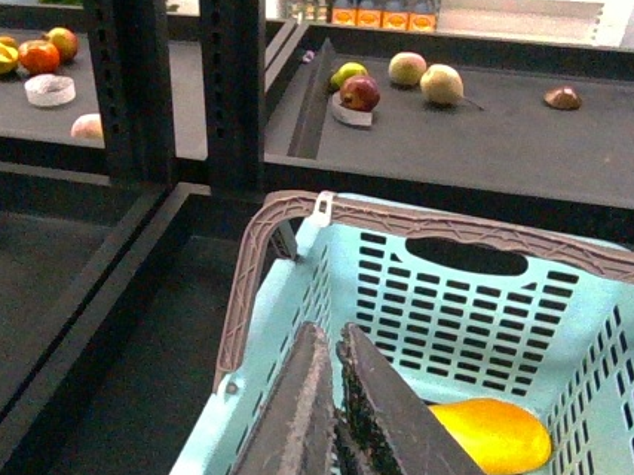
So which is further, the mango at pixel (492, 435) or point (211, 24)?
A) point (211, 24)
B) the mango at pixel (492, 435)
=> A
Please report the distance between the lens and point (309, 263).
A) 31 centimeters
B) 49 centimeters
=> B
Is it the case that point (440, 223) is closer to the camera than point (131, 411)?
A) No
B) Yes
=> B
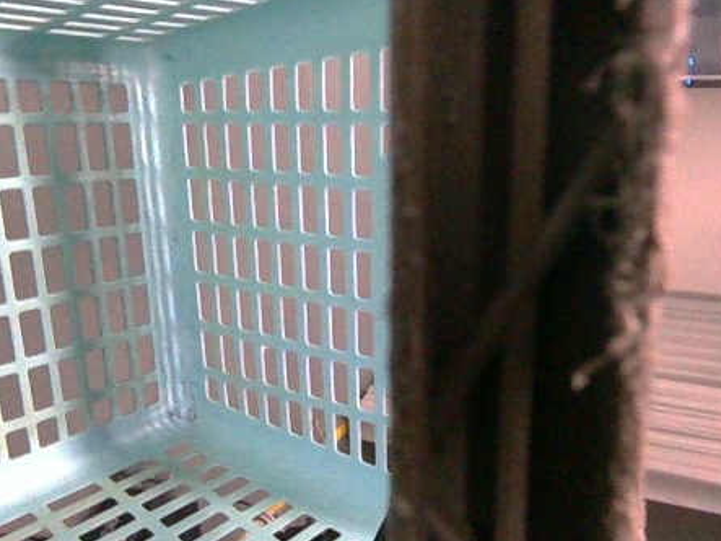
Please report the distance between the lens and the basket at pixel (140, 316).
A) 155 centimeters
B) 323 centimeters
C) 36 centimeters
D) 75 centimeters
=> C
